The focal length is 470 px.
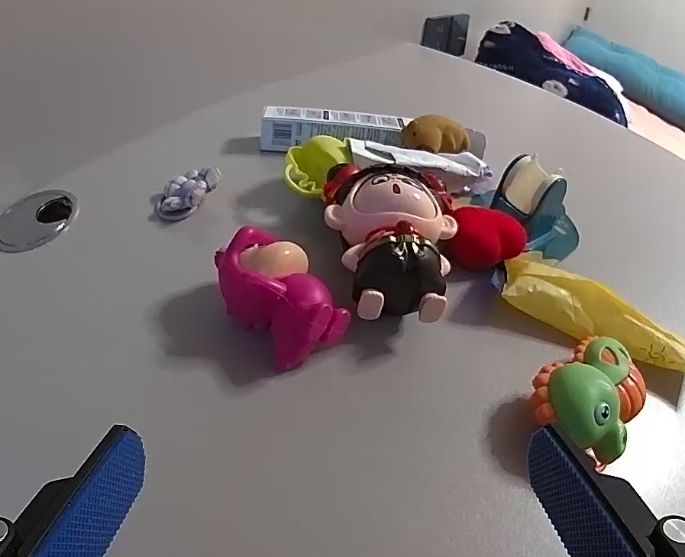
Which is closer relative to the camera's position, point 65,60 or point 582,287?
point 582,287

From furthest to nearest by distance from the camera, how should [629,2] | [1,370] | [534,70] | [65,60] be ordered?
[629,2] > [534,70] > [65,60] > [1,370]

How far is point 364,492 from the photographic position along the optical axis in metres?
0.163

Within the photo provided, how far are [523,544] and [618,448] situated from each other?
58 millimetres

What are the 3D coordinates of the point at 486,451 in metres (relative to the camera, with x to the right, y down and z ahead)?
(0.060, 0.071, 0.181)

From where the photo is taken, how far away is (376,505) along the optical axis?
0.525ft

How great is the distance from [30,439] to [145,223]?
5.79 inches

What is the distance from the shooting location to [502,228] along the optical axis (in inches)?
10.18

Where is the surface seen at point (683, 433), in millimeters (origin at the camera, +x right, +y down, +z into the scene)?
(183, 79, 193)

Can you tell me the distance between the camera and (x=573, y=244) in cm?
30.0

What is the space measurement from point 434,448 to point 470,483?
21mm

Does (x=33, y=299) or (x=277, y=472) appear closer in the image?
(x=277, y=472)

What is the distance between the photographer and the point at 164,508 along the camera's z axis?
14.8cm

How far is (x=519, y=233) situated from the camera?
0.261m

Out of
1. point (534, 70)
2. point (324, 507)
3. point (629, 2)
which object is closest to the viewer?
point (324, 507)

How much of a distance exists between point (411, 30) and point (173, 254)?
22.30 inches

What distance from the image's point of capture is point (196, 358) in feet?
0.655

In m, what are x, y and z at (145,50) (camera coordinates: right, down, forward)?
(-0.150, -0.178, 0.310)

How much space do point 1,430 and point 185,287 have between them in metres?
0.116

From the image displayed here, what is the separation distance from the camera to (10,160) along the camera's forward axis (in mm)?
255

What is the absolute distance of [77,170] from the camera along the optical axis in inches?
12.00

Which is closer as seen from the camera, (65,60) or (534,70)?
(65,60)

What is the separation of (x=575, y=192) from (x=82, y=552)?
400 millimetres
